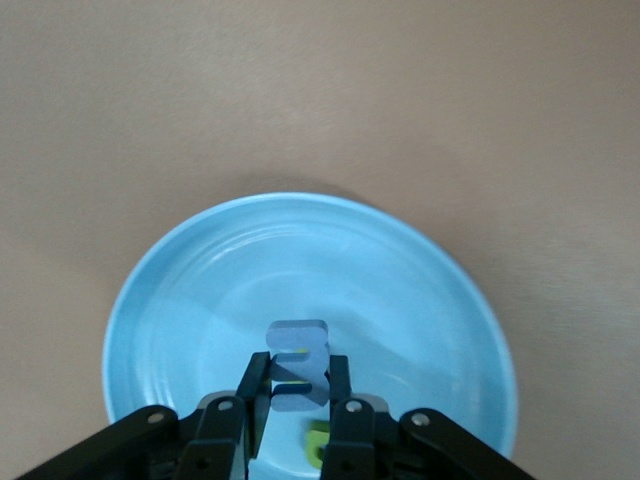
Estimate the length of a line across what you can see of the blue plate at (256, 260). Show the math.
Real size ≈ 17.8 cm
Edges: (118, 298), (500, 332)
Size in the image = sqrt((500 - 118)^2 + (332 - 298)^2) = 384 px
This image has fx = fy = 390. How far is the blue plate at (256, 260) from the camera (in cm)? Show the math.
Depth = focal length * real size / size in the image = 390 * 17.8 / 384 = 18.1 cm
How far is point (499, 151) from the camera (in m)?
0.180
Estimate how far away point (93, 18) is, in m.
0.195
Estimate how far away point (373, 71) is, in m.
0.181
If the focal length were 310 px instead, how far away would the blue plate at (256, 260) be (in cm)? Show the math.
Depth = focal length * real size / size in the image = 310 * 17.8 / 384 = 14.4 cm
